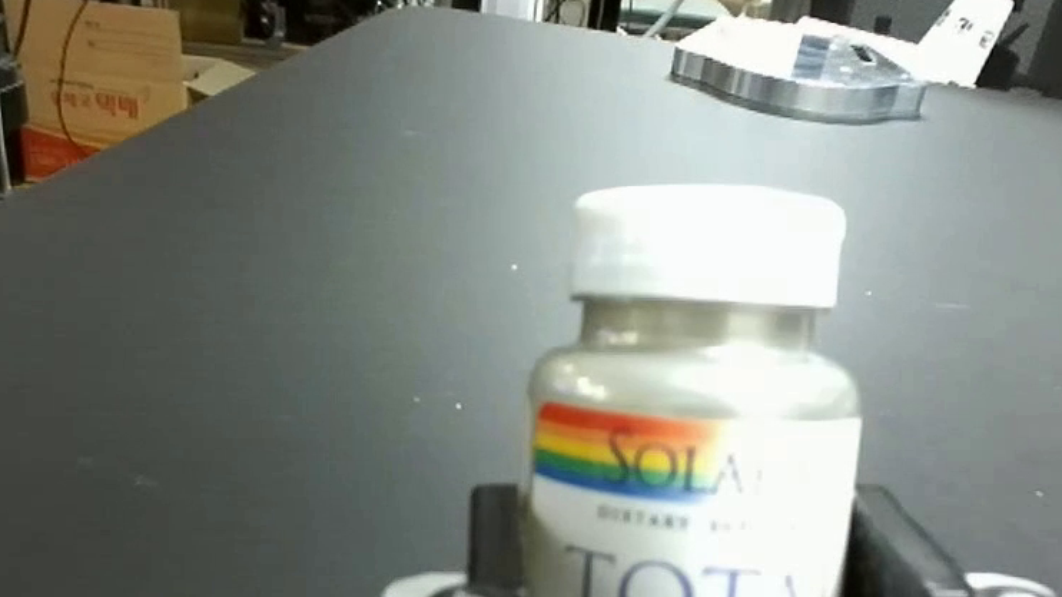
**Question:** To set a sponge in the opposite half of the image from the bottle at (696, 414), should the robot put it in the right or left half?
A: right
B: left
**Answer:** B

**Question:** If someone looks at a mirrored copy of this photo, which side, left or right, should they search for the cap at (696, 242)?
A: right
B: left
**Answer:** B

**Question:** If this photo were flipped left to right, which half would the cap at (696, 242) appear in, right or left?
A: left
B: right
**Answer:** A

